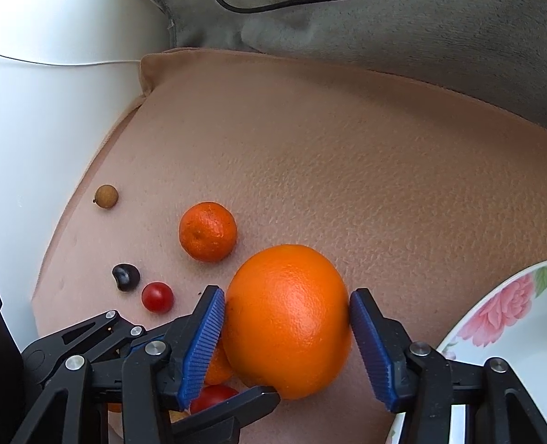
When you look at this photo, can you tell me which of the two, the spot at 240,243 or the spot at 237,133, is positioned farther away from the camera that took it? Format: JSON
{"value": "spot at 237,133"}
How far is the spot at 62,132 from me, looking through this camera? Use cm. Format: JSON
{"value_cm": 28.5}
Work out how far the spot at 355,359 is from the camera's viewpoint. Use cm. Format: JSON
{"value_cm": 14.0}
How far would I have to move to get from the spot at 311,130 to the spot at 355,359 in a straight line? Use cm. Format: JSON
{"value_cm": 16.1}
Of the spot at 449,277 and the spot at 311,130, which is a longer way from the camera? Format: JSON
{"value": "spot at 311,130"}
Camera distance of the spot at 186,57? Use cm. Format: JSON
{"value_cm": 29.6}
